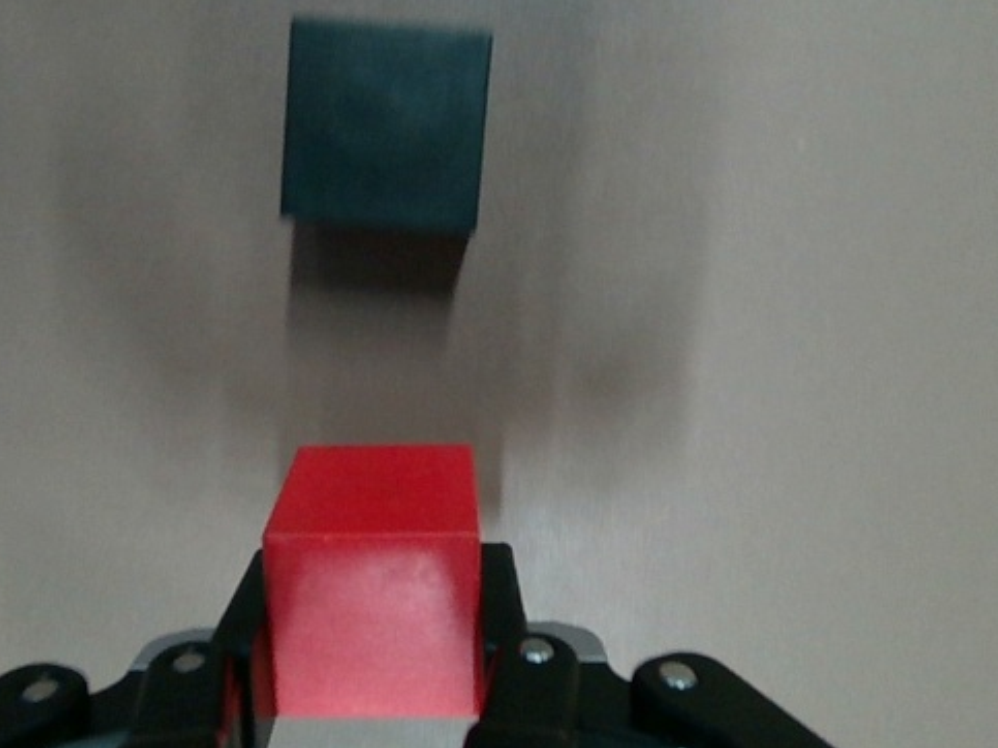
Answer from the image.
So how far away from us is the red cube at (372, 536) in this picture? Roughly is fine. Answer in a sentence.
From the viewpoint of this photo, the red cube at (372, 536) is 13 centimetres away.

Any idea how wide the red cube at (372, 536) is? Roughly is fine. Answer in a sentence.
Edge to edge, the red cube at (372, 536) spans 3 centimetres.

